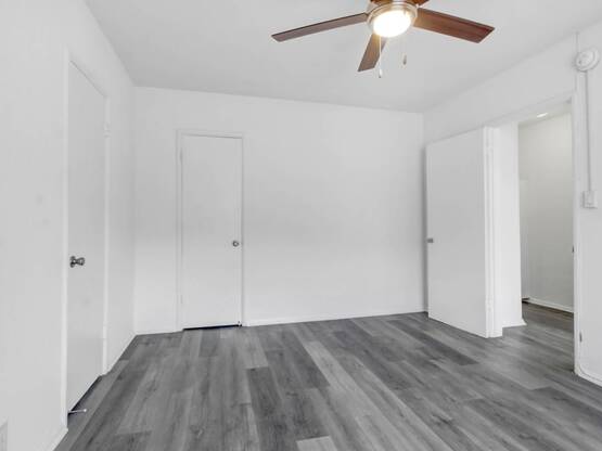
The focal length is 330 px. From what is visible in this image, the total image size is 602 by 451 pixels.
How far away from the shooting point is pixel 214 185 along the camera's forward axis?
358 cm

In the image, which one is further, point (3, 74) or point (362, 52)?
point (362, 52)

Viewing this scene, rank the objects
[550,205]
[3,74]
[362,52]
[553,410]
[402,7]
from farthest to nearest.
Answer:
[550,205]
[362,52]
[553,410]
[402,7]
[3,74]

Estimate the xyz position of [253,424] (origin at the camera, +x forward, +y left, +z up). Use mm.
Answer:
(1865, 270, -1133)

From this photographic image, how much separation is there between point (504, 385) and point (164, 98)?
3958mm

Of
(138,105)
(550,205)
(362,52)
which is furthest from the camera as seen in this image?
(550,205)

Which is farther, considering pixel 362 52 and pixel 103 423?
pixel 362 52

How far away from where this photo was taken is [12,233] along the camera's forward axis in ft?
4.53

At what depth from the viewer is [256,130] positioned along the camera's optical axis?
3.68m

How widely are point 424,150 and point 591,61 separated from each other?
2.01 metres

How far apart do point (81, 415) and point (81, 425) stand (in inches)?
4.5

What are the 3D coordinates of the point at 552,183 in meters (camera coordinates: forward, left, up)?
(4.33, -3.41, 0.57)

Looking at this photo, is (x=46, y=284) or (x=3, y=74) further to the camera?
(x=46, y=284)

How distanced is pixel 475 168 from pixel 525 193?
6.65 feet

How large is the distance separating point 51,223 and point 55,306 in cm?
43

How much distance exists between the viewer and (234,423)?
1878 mm

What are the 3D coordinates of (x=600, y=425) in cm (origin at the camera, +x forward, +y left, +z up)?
(178, -168, -112)

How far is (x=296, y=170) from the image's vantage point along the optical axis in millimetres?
3786

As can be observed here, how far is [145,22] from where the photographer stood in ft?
7.70

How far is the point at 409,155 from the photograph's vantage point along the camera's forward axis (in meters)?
4.18

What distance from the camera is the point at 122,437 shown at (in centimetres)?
176

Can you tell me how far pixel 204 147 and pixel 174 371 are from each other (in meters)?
2.21

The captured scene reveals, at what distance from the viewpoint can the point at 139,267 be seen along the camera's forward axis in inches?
134
